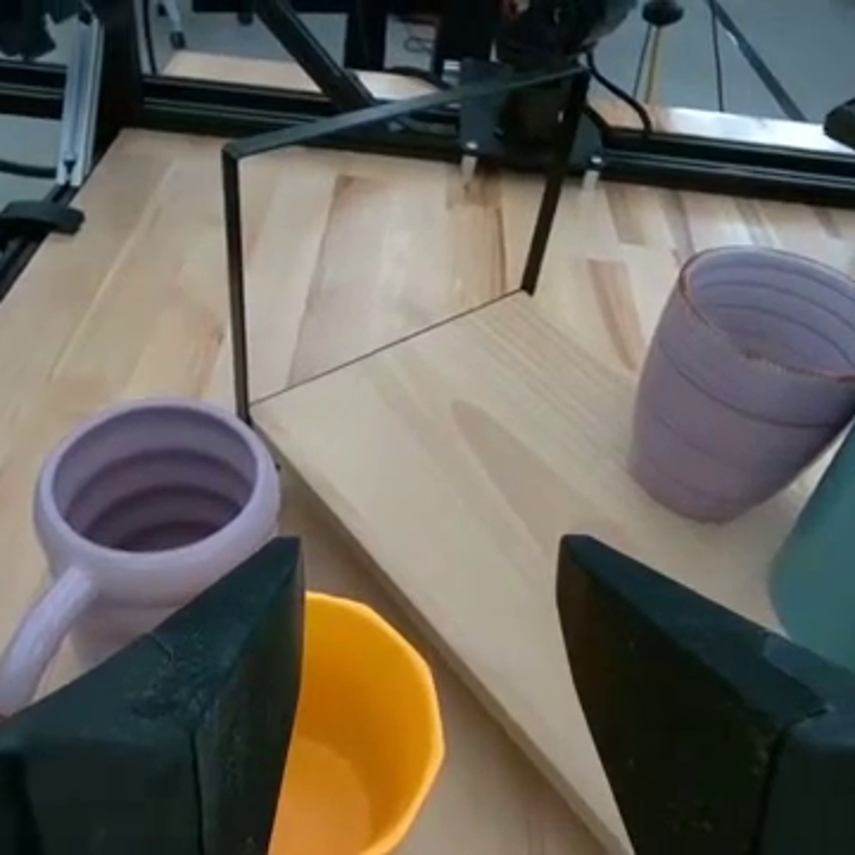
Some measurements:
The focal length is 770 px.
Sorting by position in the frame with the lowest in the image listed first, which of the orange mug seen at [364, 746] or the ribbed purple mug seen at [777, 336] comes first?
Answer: The orange mug
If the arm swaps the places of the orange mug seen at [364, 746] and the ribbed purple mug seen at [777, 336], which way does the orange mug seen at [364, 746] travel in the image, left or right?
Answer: Right
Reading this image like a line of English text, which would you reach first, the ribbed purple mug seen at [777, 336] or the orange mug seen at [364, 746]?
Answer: The orange mug
